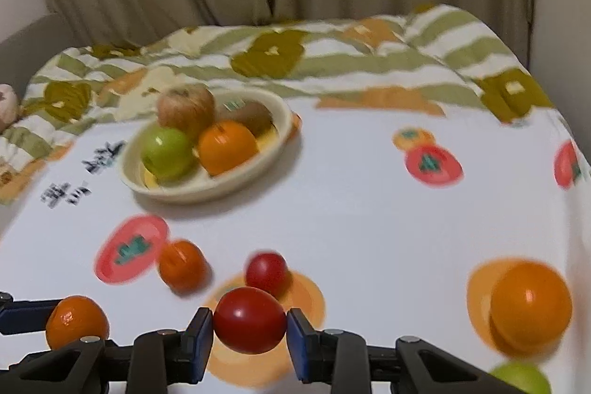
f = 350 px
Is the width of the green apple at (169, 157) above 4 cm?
Yes
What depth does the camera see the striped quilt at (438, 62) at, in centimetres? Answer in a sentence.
It's about 69 cm away.
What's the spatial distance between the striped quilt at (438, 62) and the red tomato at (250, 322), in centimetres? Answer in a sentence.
I get 86 cm.
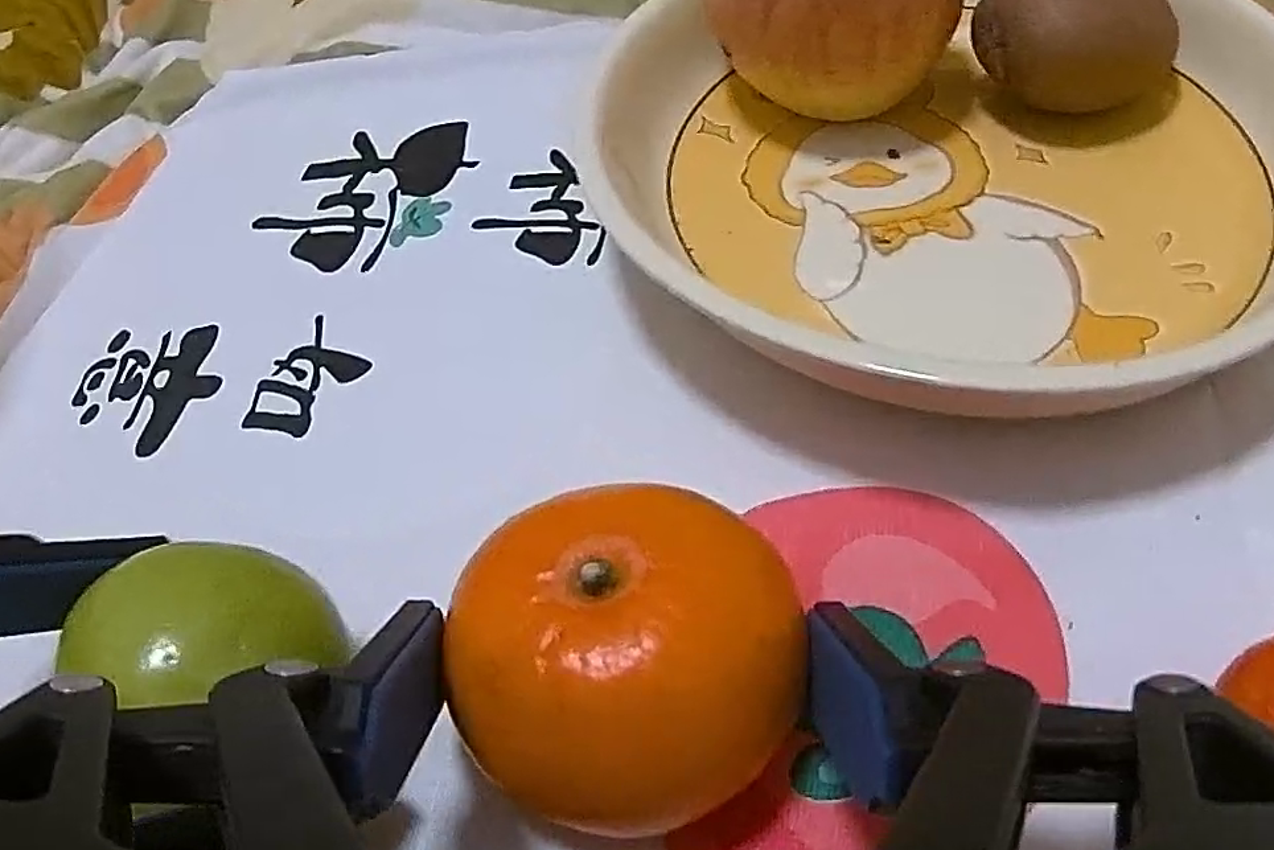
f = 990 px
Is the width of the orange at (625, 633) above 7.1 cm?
No
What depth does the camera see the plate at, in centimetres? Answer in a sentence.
It's about 22 cm away.
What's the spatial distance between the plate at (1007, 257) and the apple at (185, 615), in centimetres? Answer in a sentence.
I get 19 cm.
